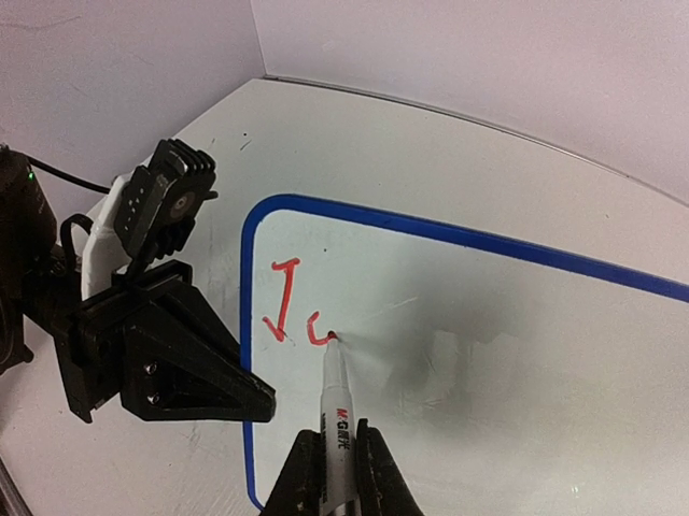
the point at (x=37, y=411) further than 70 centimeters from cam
No.
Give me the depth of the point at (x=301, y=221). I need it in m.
~0.128 meters.
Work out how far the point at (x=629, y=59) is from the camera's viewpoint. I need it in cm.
~32.3 centimeters.
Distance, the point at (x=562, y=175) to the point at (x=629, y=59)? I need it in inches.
~7.5 inches.
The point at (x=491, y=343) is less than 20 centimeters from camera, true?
Yes.
